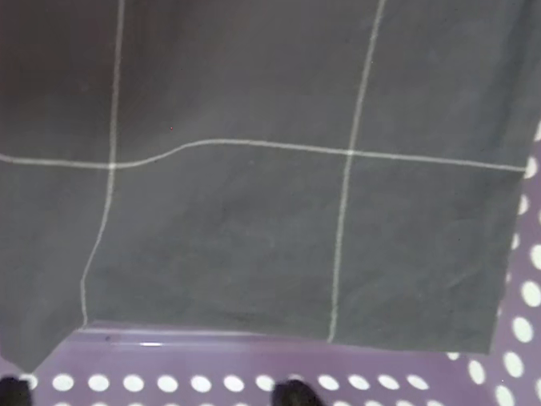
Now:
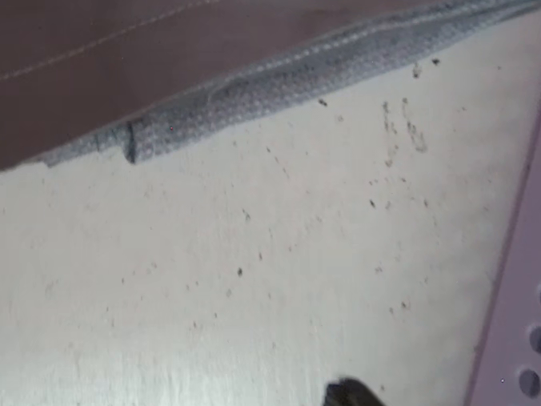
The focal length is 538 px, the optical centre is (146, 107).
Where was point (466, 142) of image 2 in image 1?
out of view
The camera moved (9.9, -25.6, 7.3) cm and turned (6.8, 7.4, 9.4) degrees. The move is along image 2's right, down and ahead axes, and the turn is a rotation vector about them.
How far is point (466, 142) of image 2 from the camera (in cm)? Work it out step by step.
Same point in image 1: out of view, so can't triangulate
Depth ≈ 20.4 cm
